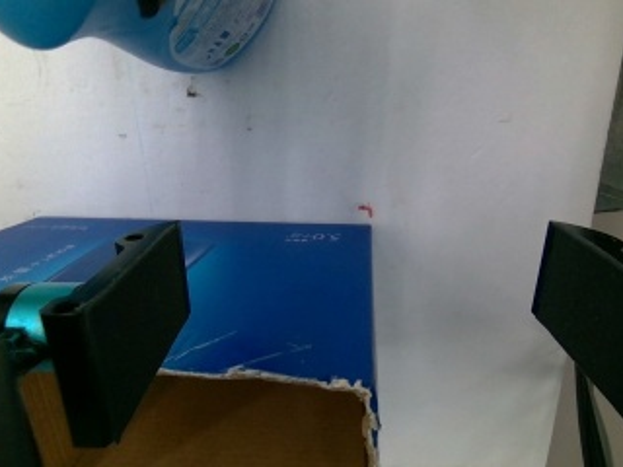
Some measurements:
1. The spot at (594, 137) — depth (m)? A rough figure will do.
0.25 m
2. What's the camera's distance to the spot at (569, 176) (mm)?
258 mm
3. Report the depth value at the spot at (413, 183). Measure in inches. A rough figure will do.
11 in
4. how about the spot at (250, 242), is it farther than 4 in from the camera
yes
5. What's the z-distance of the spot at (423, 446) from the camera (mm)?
336 mm
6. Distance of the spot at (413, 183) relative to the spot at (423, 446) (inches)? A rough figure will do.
8 in
